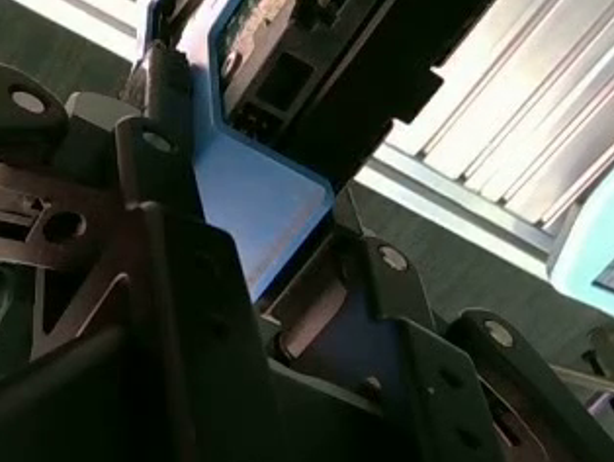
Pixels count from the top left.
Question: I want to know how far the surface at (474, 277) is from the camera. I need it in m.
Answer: Roughly 1.732 m

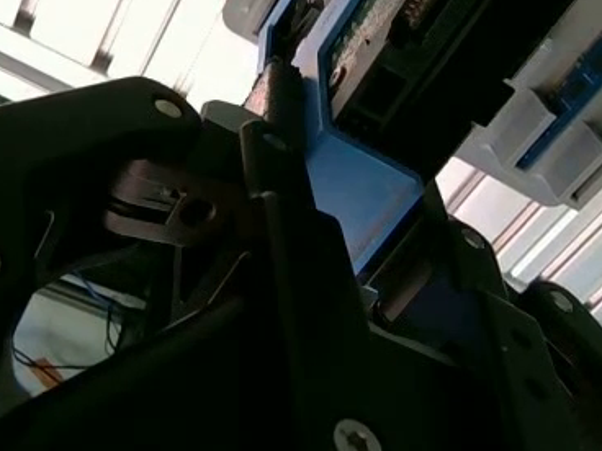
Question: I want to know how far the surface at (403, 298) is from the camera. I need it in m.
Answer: Roughly 0.126 m

